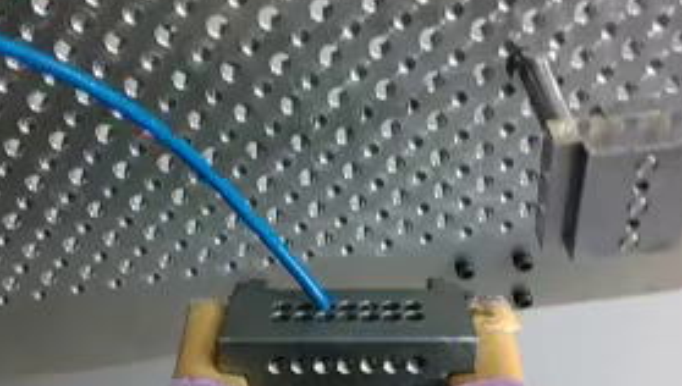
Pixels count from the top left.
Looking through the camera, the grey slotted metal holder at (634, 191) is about 193 mm away.
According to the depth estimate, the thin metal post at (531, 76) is 291 mm from the camera.
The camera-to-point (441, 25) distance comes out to 288 mm.
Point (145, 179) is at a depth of 331 mm.
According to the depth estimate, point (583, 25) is 291 mm from the camera.
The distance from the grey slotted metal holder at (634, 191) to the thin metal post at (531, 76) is 108 mm.
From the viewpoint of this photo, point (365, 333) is 114 mm away.
